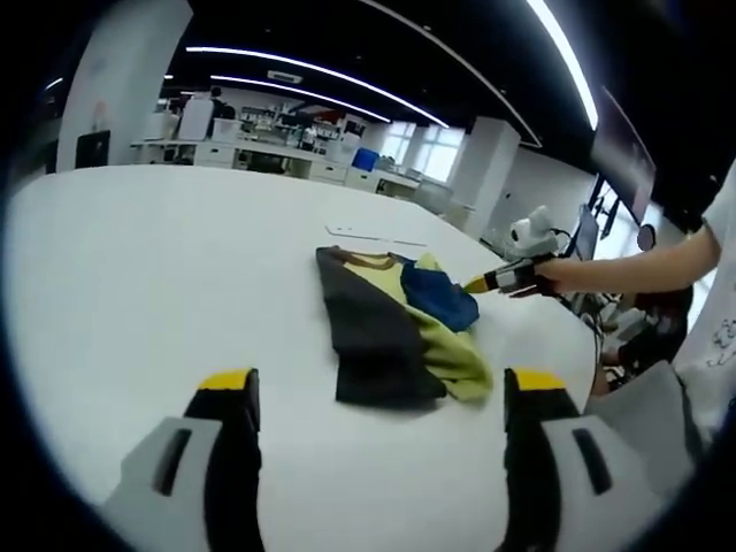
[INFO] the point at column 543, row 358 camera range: 35 centimetres
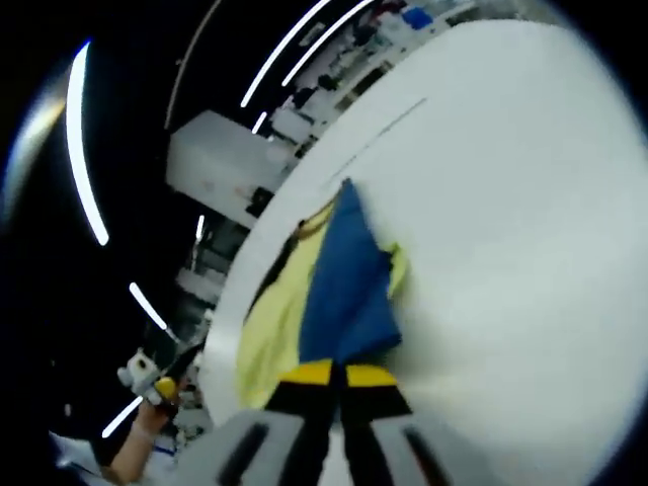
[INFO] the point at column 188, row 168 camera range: 234 centimetres
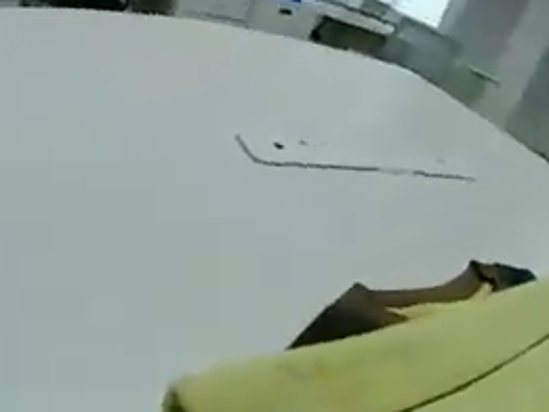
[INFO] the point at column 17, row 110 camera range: 33 centimetres
